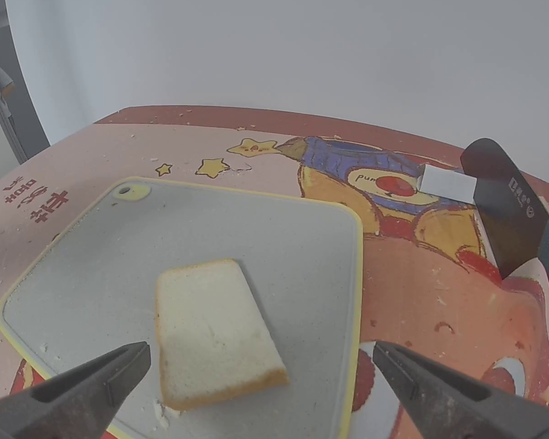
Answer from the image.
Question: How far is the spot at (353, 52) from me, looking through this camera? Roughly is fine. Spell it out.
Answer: three hundred thirteen millimetres

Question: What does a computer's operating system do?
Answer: It manages the computer's hardware and lets other programs run on it.

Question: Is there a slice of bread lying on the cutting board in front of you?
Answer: Yes, there is.

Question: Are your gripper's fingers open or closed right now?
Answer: Open

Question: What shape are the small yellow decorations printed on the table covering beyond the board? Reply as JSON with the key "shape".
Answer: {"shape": "star"}

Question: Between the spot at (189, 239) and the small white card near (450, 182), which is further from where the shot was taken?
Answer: the small white card near (450, 182)

